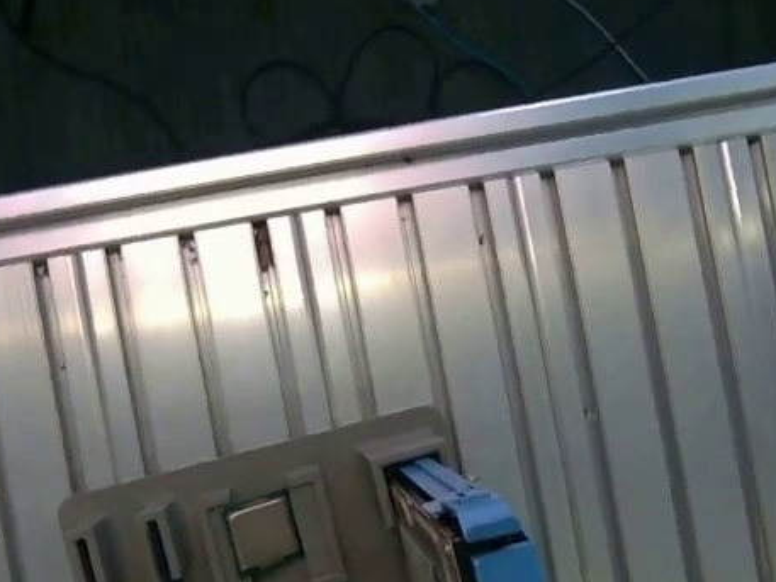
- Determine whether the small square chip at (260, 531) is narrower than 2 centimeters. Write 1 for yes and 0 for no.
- 0
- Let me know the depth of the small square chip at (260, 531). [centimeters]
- around 34.1 centimeters
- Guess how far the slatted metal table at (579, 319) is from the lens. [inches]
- around 14.5 inches
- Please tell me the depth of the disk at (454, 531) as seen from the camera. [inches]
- around 8.3 inches
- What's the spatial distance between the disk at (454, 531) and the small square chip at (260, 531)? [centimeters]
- around 15.2 centimeters
